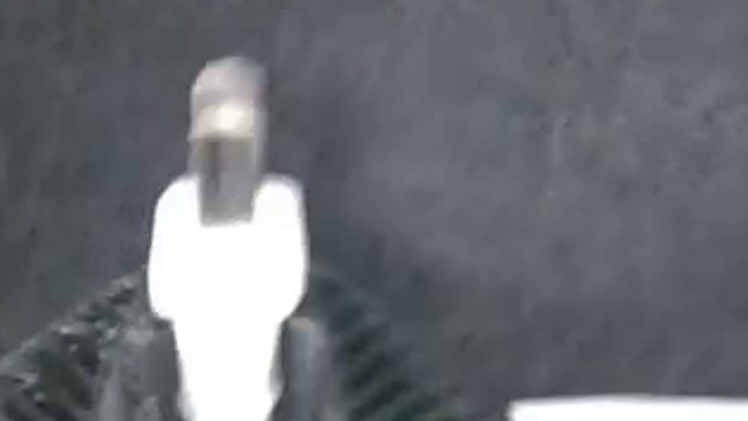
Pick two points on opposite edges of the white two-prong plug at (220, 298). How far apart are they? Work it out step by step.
True span ≈ 1.7 cm
Endpoints: (147, 290), (297, 307)
Span in pixels = √((297 - 147)² + (307 - 290)²) = 151 px
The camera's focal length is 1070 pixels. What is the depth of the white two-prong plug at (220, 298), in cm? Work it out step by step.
Depth = focal length · true span / span in pixels = 1070 · 1.7 / 151 = 12.0 cm
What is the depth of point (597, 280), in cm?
12.6
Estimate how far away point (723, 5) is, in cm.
11.5
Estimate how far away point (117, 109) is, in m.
0.119
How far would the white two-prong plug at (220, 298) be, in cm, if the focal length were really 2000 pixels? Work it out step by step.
Depth = focal length · true span / span in pixels = 2000 · 1.7 / 151 = 22.5 cm
